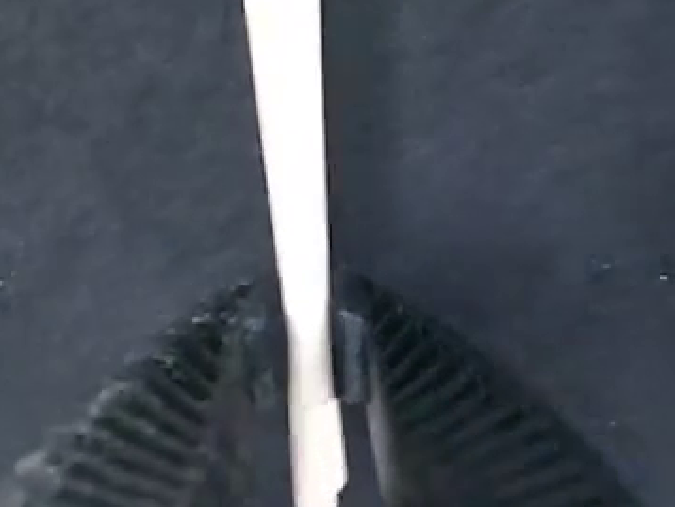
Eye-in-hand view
The actual distance between the spot at (149, 291) and the spot at (617, 504) is close to 3 inches.
The spot at (359, 351) lies at roughly 5 inches from the camera.
In camera coordinates, the spot at (585, 487) has a depth of 4 inches.
The range from the camera to the spot at (617, 504) is 3 inches.
From the spot at (10, 276) to the spot at (585, 487) it is 3 inches.
From where the picture was taken, the spot at (172, 157) is about 5 inches away.
